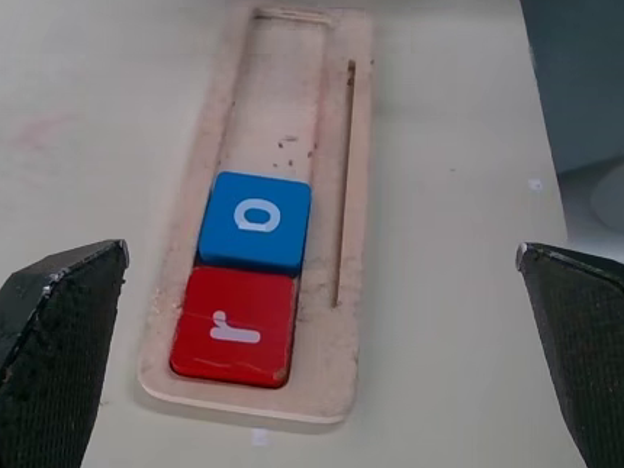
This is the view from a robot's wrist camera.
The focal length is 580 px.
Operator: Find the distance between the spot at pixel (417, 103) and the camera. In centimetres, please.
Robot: 22 centimetres
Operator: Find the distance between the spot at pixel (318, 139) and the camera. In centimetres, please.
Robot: 20 centimetres
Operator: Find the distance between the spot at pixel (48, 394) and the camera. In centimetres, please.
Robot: 7 centimetres
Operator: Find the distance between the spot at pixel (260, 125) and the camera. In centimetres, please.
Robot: 20 centimetres
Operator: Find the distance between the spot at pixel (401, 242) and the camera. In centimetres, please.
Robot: 19 centimetres
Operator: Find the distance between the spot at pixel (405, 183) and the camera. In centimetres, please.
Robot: 20 centimetres
